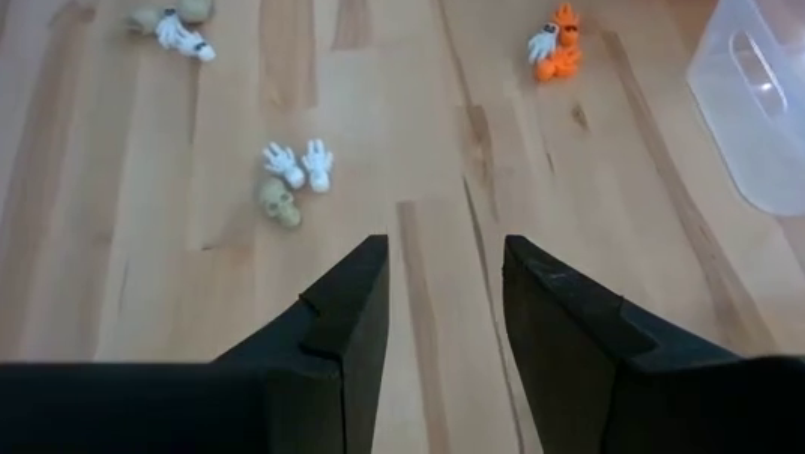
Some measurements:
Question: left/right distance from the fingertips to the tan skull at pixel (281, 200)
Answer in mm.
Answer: 87mm left

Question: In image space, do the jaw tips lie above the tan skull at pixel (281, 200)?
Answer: no

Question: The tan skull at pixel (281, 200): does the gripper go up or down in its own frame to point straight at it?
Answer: down

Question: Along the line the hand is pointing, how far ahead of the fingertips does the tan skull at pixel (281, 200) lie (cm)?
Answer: 17cm

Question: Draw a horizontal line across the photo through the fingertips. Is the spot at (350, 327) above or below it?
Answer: below

